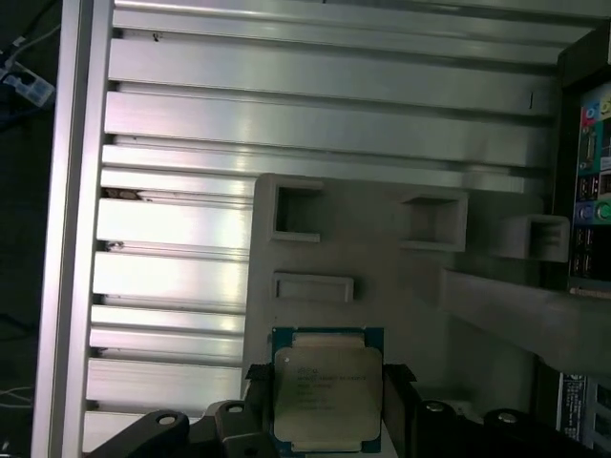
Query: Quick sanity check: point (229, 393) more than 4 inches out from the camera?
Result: Yes
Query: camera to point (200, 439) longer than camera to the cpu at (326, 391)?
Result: No
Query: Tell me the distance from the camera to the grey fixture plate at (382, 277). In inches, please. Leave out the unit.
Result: 10.9
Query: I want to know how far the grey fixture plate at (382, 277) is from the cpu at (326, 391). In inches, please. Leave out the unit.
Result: 5.7
